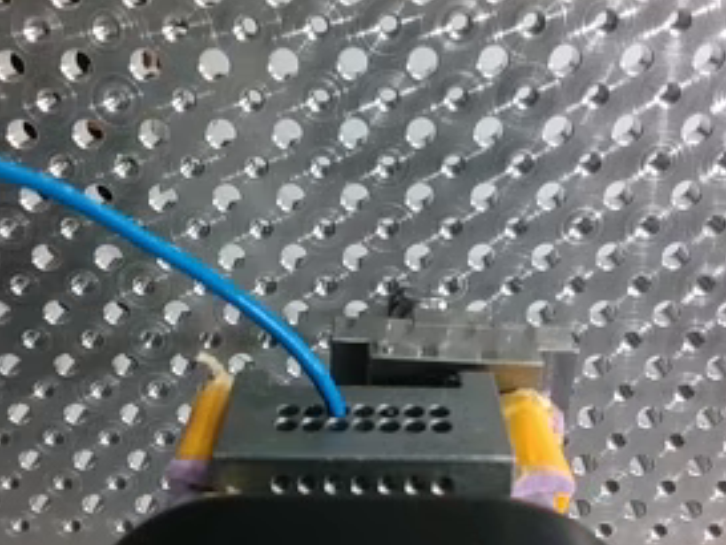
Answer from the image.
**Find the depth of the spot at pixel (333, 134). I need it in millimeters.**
around 239 mm

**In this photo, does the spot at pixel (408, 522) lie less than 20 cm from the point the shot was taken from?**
yes

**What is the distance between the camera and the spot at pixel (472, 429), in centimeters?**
around 11 cm

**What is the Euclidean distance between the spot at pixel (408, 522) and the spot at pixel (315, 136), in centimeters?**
around 17 cm

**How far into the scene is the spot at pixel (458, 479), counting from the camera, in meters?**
around 0.11 m

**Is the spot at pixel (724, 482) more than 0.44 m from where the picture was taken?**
no

